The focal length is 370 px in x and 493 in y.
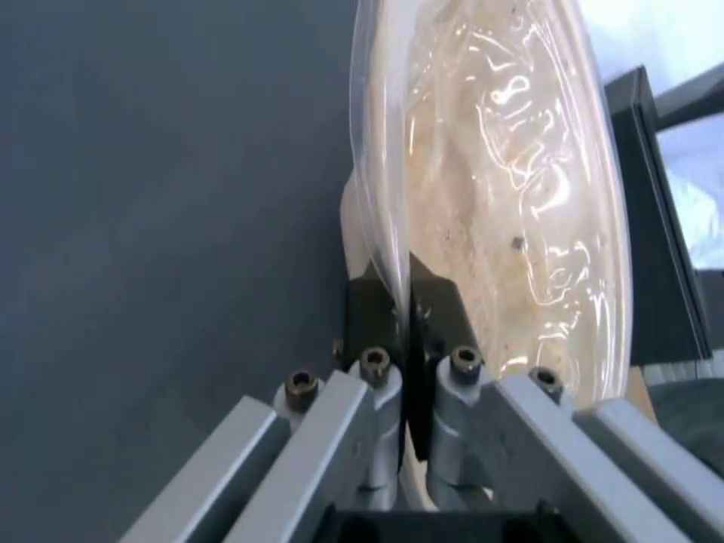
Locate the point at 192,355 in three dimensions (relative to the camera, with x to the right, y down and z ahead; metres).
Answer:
(-0.056, 0.020, 0.122)

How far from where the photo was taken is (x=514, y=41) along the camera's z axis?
0.530ft

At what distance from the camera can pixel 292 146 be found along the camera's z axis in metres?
0.164

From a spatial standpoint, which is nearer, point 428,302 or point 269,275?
point 428,302

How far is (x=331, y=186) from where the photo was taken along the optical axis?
177mm

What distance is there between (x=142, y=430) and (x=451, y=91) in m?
0.155

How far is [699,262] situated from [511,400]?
41.7 cm

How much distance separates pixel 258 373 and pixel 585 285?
0.512 ft

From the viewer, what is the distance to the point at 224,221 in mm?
137

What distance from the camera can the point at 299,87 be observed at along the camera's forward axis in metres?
0.173

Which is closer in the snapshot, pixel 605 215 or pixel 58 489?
pixel 58 489

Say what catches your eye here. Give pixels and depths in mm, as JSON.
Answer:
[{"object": "bowl", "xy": [497, 188], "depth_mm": 177}]

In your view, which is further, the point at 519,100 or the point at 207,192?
the point at 519,100

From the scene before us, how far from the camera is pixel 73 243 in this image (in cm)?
10.5

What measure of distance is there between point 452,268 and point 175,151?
125 mm

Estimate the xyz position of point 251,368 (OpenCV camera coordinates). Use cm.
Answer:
(-4.0, 2.6, 13.4)

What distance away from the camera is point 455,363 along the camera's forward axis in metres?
0.096

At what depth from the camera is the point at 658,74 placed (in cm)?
39.9
